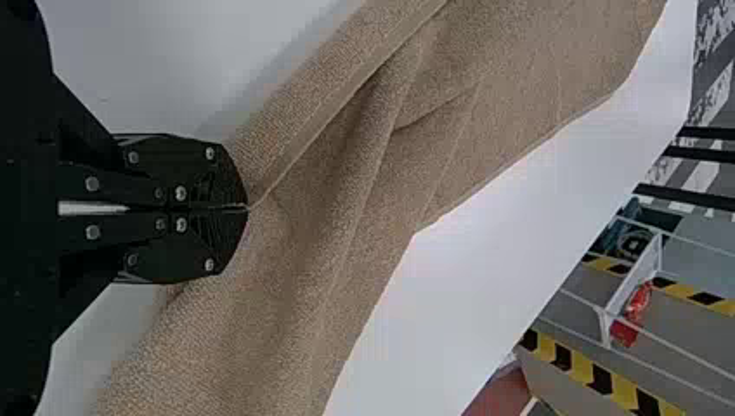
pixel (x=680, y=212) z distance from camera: 228 cm
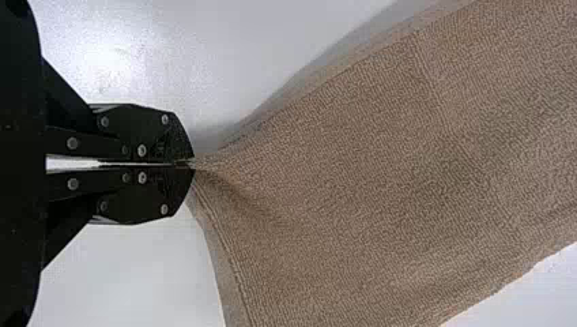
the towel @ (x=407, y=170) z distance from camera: 22 cm
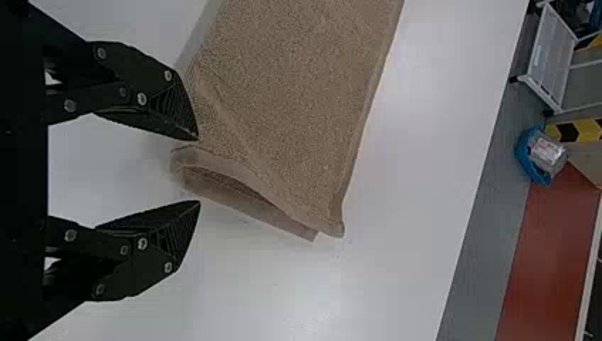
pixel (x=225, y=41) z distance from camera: 25 cm
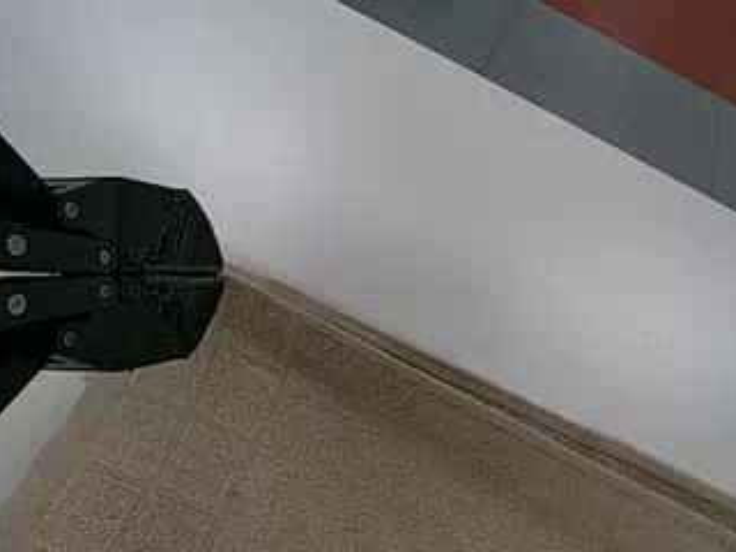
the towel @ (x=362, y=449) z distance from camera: 23 cm
